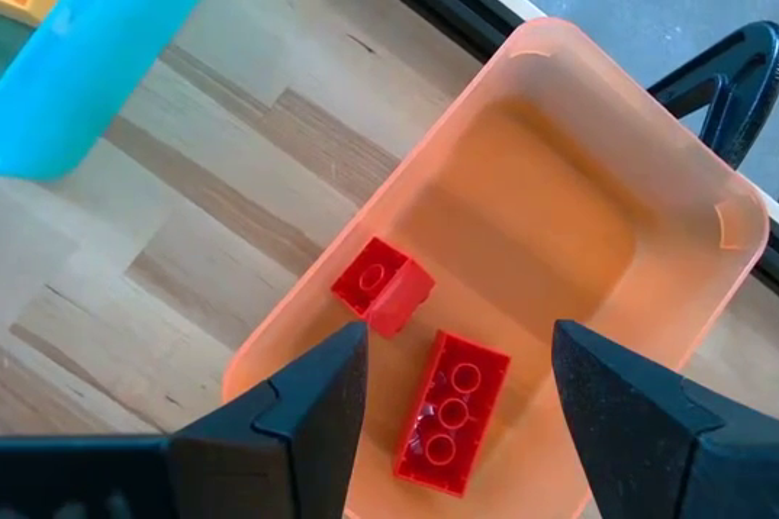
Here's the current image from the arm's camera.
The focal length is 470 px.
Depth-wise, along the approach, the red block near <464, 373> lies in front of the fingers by 82 millimetres.
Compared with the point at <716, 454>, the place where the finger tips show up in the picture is higher.
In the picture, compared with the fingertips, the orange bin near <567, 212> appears higher.
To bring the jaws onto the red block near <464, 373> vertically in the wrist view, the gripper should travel 64 millimetres down.
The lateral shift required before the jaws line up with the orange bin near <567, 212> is 64 millimetres right.
